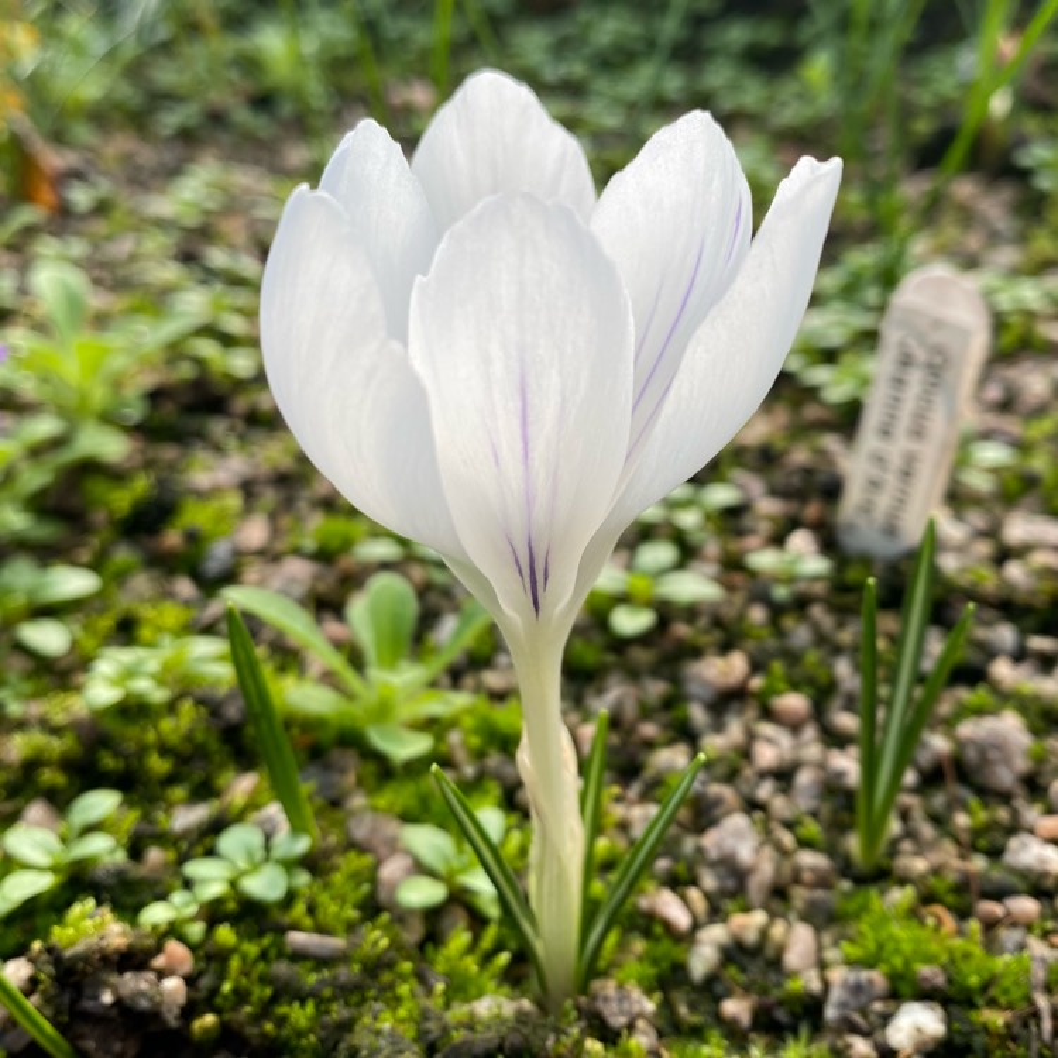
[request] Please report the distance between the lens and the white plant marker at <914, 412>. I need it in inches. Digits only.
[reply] 10.6
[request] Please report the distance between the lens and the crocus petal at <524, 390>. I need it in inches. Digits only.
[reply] 6.0
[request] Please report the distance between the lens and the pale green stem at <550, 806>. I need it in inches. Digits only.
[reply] 7.2
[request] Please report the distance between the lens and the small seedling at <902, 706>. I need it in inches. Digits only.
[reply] 8.5
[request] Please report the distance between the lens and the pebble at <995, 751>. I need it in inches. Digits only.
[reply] 9.6
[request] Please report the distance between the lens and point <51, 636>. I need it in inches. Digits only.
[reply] 10.1
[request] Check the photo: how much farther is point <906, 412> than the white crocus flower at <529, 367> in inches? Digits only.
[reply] 4.8
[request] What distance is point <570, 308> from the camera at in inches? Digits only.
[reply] 5.8
